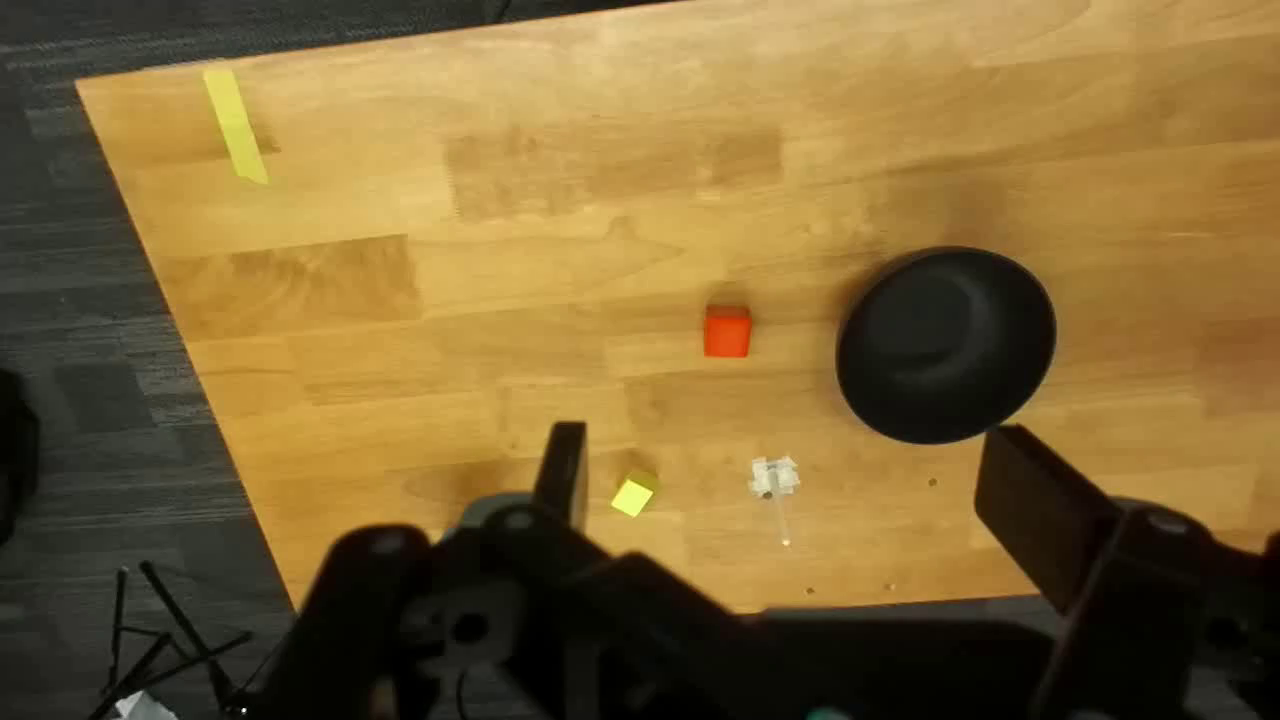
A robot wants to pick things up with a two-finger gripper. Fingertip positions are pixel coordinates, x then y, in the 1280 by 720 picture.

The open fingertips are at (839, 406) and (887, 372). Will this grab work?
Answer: Yes

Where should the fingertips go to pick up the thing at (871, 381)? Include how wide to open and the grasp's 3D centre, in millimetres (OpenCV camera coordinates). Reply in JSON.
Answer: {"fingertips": [[829, 413], [897, 365]], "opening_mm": 70, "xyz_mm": [189, 22, 630]}

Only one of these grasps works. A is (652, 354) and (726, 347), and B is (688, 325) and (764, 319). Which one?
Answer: B

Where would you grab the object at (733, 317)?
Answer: [[693, 328], [758, 327]]

